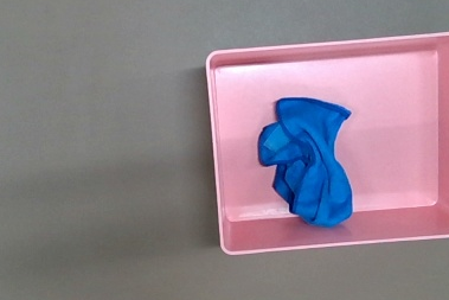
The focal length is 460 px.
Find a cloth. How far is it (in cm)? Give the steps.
Position in the image: (297, 145)
Opposite edges: (303, 97), (306, 220)
Apparent span = √((306 - 303)² + (220 - 97)²) = 123 px
Physical span ≈ 16.2 cm
Distance = focal length · physical span / apparent span = 460 · 16.2 / 123 = 60.6 cm
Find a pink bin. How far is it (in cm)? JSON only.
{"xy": [414, 139], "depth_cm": 62.5}
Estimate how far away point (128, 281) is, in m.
0.664
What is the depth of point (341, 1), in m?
0.597
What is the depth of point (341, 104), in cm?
62.0
